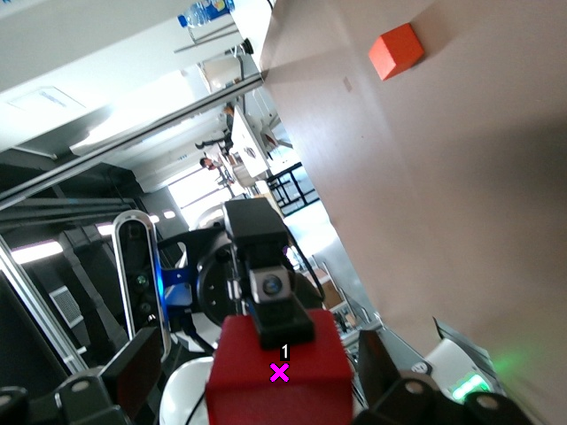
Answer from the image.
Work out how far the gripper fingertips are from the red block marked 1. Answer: 2.8 cm
